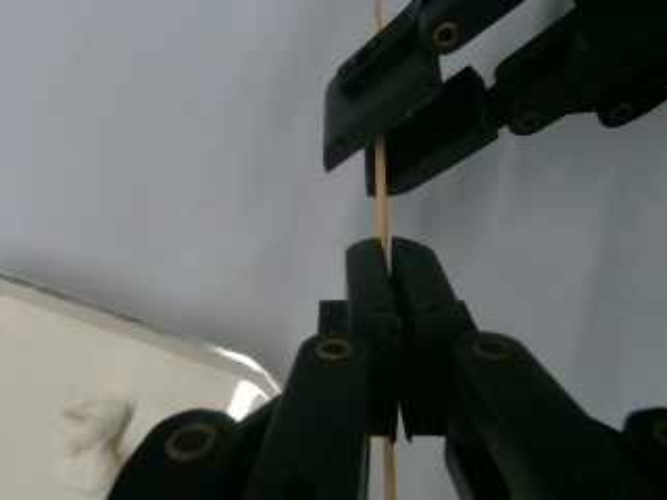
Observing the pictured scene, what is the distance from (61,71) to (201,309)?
12.0cm

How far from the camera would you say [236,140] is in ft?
0.583

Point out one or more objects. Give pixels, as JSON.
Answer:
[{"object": "skewer", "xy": [380, 196]}]

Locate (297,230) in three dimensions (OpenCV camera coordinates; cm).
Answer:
(-1.4, -0.7, 16.9)

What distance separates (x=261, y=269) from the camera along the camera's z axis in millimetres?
167

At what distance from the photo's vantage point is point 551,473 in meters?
0.047

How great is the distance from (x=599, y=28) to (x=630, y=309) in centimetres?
9.8

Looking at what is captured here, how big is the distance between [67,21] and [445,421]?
8.67 inches

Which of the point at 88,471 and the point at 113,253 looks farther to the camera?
the point at 113,253

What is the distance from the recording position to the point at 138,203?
6.90 inches

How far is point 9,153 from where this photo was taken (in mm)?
184

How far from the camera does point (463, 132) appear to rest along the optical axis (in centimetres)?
11.9

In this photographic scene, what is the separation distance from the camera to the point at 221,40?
188mm

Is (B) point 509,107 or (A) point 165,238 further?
(A) point 165,238

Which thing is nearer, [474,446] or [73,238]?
[474,446]

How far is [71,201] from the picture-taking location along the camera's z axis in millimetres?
178

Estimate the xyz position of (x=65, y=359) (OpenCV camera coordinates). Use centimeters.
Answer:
(-9.6, 3.9, 16.2)

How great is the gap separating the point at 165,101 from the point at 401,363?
0.152 m
